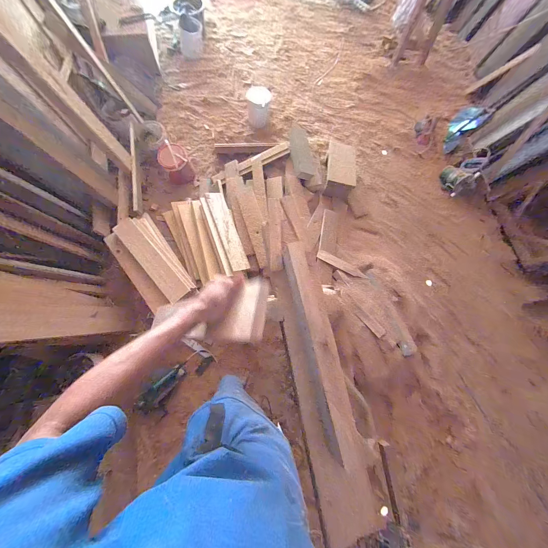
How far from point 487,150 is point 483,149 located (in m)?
0.038

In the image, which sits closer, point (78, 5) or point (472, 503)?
point (472, 503)

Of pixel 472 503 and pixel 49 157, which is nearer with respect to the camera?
pixel 49 157

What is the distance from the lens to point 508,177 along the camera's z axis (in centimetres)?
179.1

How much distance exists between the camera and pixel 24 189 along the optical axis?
3.331ft

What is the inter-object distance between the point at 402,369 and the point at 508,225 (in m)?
1.472

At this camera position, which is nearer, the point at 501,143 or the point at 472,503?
the point at 472,503

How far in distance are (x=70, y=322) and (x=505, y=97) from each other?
3.292m

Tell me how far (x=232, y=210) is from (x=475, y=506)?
2164 millimetres

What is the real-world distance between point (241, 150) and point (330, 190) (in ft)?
2.481

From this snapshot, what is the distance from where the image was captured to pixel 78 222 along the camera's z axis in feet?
4.187

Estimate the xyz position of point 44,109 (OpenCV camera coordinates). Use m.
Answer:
(-1.088, -0.781, 1.110)

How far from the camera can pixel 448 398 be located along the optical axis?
1.391 m

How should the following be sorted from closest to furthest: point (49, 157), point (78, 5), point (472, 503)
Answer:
1. point (49, 157)
2. point (472, 503)
3. point (78, 5)

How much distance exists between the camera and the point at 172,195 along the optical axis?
1703 millimetres

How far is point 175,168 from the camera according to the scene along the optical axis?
1.515m

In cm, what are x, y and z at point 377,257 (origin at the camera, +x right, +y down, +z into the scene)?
(69.7, -11.1, 156.9)

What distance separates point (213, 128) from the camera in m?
1.892

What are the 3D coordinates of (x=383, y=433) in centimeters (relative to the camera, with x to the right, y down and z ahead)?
(67.2, 97.8, 144.0)

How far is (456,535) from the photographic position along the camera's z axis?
1268 millimetres

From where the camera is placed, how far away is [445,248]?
5.815 feet

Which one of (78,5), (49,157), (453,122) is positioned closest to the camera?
(49,157)

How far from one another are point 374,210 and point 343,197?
34.9cm
